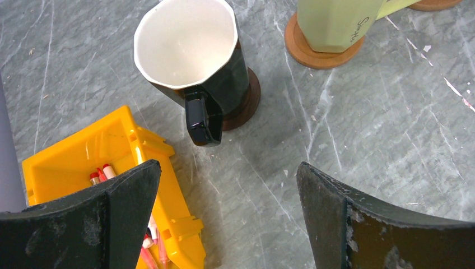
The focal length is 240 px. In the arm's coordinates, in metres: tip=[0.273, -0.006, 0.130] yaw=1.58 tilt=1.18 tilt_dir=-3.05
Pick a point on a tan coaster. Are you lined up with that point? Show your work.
Tan coaster: at (315, 60)
Going straight down, the gripper lands at: (254, 182)
Offset right in the picture ≈ 0.073 m
Offset up in the picture ≈ 0.135 m
Picture right, in the arm's axes = (cos(yaw), sin(yaw)) = (cos(1.58), sin(1.58)) = (-0.009, 1.000)
Picture up, in the arm's axes = (-sin(yaw), cos(yaw)) = (-1.000, -0.009)
Move = offset right * picture right + offset up * picture up = 0.073 * (-0.009, 1.000) + 0.135 * (-1.000, -0.009) = (-0.136, 0.072) m
Target = tip + move = (0.273, -0.006) + (-0.136, 0.072) = (0.137, 0.066) m
Distance to move = sqrt((-0.136)^2 + 0.072^2) = 0.154 m
Lined up (within 0.02 m)? 0.154 >= 0.02, so no
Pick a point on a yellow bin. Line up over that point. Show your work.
Yellow bin: at (112, 142)
Going straight down, the gripper lands at: (254, 182)
Offset right in the picture ≈ -0.144 m
Offset up in the picture ≈ 0.038 m
Picture right, in the arm's axes = (cos(yaw), sin(yaw)) = (cos(1.58), sin(1.58)) = (-0.009, 1.000)
Picture up, in the arm's axes = (-sin(yaw), cos(yaw)) = (-1.000, -0.009)
Move = offset right * picture right + offset up * picture up = -0.144 * (-0.009, 1.000) + 0.038 * (-1.000, -0.009) = (-0.037, -0.144) m
Target = tip + move = (0.273, -0.006) + (-0.037, -0.144) = (0.236, -0.150) m
Distance to move = sqrt((-0.037)^2 + (-0.144)^2) = 0.149 m
Lined up to begin with (within 0.02 m)? 0.149 >= 0.02, so no
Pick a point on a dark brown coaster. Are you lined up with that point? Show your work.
Dark brown coaster: at (240, 116)
Going straight down, the gripper lands at: (254, 182)
Offset right in the picture ≈ -0.013 m
Offset up in the picture ≈ 0.073 m
Picture right, in the arm's axes = (cos(yaw), sin(yaw)) = (cos(1.58), sin(1.58)) = (-0.009, 1.000)
Picture up, in the arm's axes = (-sin(yaw), cos(yaw)) = (-1.000, -0.009)
Move = offset right * picture right + offset up * picture up = -0.013 * (-0.009, 1.000) + 0.073 * (-1.000, -0.009) = (-0.073, -0.014) m
Target = tip + move = (0.273, -0.006) + (-0.073, -0.014) = (0.200, -0.020) m
Distance to move = sqrt((-0.073)^2 + (-0.014)^2) = 0.074 m
Lined up (within 0.02 m)? 0.074 >= 0.02, so no
